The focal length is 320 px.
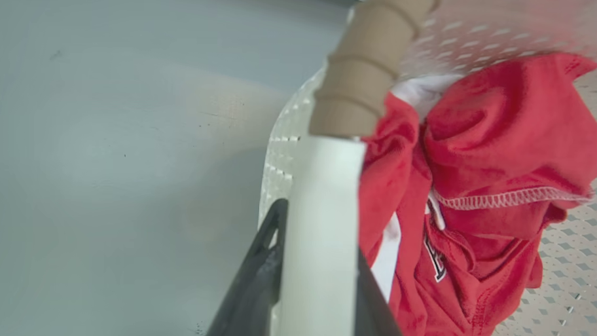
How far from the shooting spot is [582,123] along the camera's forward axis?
149 millimetres

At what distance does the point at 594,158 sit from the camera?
14.9cm

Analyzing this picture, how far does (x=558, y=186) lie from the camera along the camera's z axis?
15.3cm

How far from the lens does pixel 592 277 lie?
0.721 feet

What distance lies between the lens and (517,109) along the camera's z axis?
0.146m

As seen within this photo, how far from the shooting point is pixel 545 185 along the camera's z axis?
15.4 centimetres

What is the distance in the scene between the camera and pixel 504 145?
147mm

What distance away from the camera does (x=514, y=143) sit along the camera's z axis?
0.482ft
